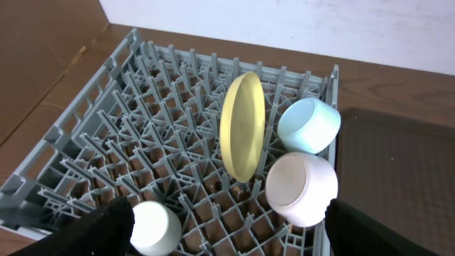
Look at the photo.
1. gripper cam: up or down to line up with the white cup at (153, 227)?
Down.
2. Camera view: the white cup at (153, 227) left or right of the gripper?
Left.
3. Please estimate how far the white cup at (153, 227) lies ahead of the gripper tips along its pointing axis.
0.139 m.
